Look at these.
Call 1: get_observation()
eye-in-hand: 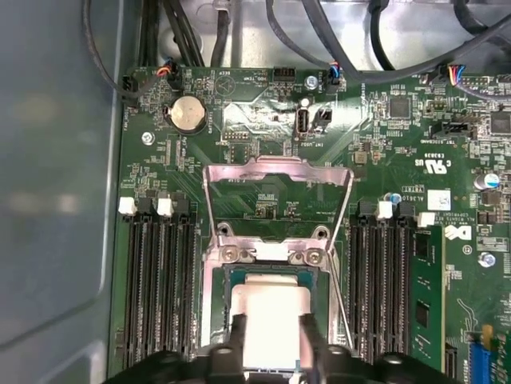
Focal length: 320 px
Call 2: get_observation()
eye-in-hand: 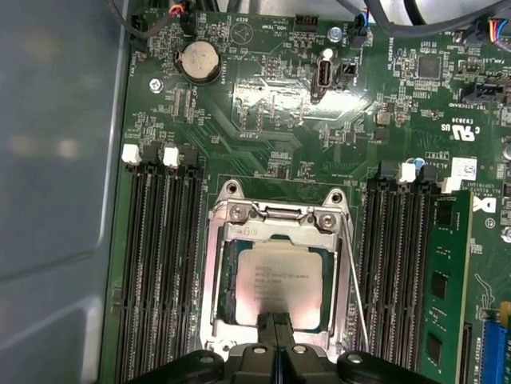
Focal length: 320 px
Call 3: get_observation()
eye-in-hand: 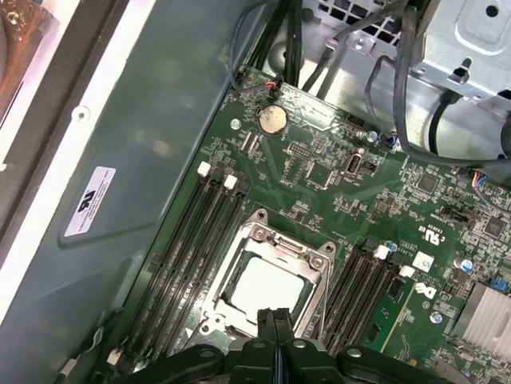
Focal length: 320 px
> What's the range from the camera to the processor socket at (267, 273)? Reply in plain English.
22.6 cm.
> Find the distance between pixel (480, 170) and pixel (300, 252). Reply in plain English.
That's roughly 15.0 cm.
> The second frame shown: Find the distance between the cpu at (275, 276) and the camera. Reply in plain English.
Its depth is about 15.7 cm.
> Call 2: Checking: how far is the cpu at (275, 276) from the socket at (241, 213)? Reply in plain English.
Approximately 3.6 cm.
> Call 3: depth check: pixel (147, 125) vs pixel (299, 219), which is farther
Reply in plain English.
The farther one is pixel (299, 219).
